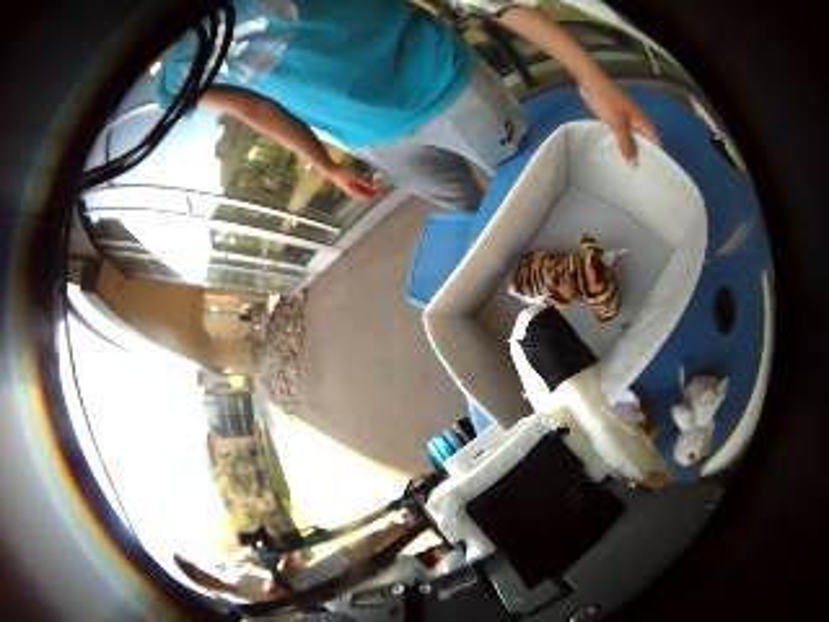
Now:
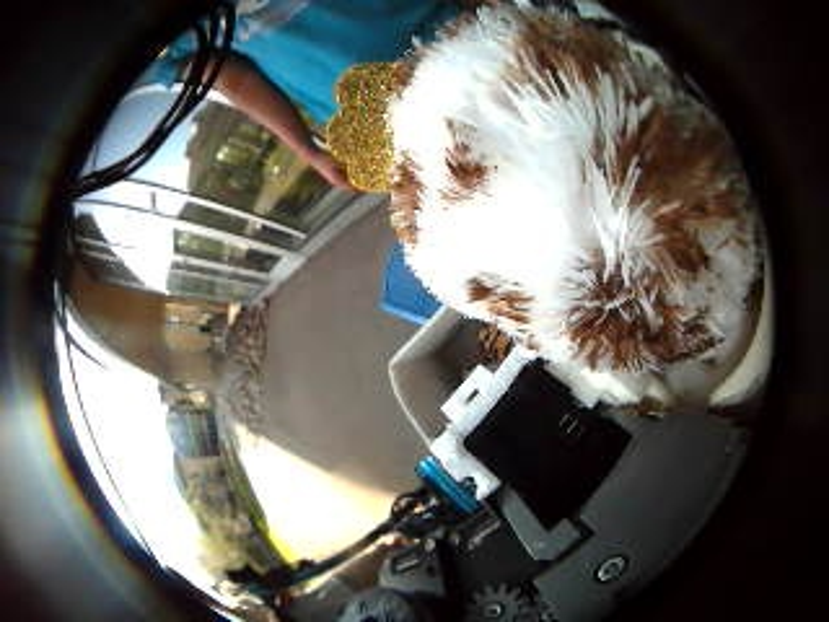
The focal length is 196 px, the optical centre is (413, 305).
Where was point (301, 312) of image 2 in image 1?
[337, 301]
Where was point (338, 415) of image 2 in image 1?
[368, 399]
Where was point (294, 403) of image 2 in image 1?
[328, 386]
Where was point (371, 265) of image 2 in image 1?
[402, 258]
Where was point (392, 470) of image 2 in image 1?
[414, 453]
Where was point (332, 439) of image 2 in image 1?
[362, 420]
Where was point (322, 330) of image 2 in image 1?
[356, 319]
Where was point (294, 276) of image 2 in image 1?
[330, 268]
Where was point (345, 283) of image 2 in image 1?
[378, 275]
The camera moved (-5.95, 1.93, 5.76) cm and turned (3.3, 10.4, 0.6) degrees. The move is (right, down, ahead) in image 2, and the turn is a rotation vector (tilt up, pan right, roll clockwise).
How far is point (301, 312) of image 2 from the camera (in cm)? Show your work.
Match in image 1: (337, 301)
Lens distortion: too large to triangulate
Estimated depth ≈ 236.6 cm
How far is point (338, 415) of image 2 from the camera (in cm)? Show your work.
Match in image 1: (368, 399)
Lens distortion: too large to triangulate
Estimated depth ≈ 173.1 cm
